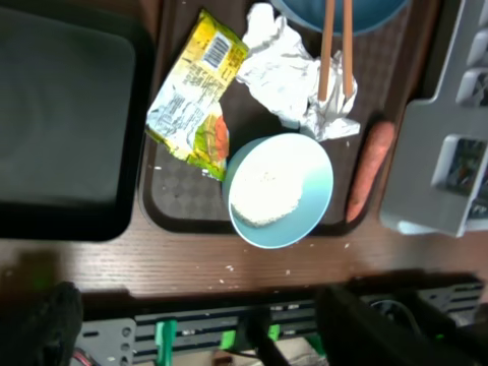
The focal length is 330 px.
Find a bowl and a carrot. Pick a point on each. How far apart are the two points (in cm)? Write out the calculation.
Bowl: at (282, 233), depth ≈ 35.9 cm
Carrot: at (381, 133), depth ≈ 37.9 cm
Difference in the image plane ≈ 16.5 cm
Depth difference = 37.9 − 35.9 = 2.0 cm
Total distance = √(difference in the image plane² + depth difference²) = √(16.5² + 2.0²) = 16.6 cm
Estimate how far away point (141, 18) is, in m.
0.28
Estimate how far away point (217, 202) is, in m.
0.36
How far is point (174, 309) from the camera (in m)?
0.37
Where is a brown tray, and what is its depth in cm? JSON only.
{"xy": [182, 204], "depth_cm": 34.6}
